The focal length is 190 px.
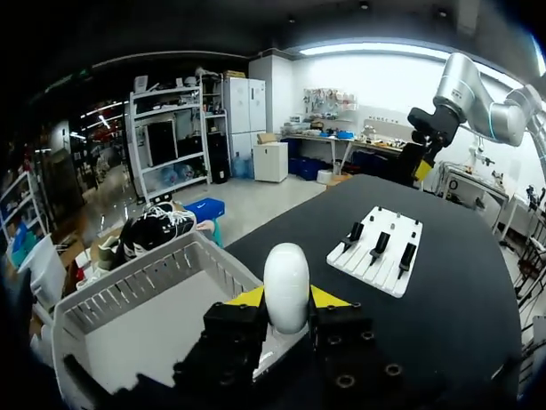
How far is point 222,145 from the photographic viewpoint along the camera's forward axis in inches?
124.38

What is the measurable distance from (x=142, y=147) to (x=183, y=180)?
0.951 m

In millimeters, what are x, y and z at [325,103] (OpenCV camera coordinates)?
(958, -1988, 3165)

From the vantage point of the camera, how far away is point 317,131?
10.175ft

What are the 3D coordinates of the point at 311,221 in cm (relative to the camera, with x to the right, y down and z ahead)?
(9.6, 4.2, 46.1)

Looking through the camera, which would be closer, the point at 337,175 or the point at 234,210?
the point at 234,210

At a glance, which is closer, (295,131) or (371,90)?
(371,90)

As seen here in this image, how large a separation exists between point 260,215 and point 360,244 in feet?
5.735

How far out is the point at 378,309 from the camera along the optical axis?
0.714ft

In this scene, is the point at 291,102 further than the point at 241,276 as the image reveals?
Yes

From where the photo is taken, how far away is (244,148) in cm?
338.4

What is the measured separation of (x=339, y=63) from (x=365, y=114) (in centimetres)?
119.3

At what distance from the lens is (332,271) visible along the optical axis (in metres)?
0.303

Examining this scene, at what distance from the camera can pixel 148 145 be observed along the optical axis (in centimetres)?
222.5

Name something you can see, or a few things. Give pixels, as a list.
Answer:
- case (285, 287)

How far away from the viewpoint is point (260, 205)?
2293 mm

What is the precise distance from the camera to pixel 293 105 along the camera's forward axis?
370.3 centimetres

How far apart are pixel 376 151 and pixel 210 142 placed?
9.062 ft
